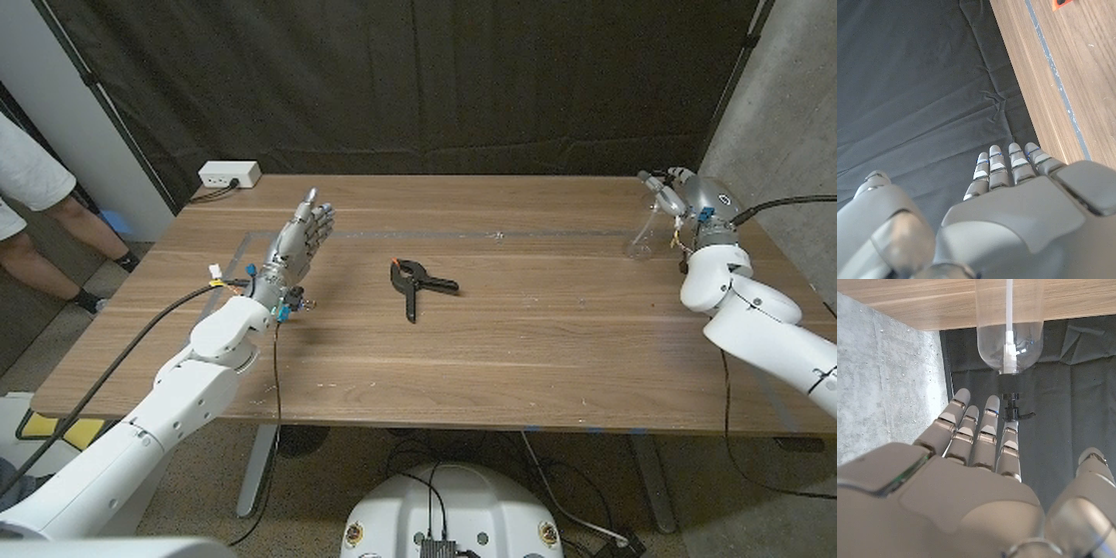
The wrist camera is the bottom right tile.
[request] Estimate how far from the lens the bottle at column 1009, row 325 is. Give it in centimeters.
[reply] ~16.2 centimeters
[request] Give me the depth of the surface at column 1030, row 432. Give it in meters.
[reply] ~0.585 meters
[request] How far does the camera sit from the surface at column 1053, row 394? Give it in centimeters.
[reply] ~53.6 centimeters
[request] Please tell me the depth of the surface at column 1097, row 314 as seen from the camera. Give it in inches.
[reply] ~16.9 inches
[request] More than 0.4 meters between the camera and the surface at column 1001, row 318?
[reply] no
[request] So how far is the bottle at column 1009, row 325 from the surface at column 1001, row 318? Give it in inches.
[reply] ~0.4 inches
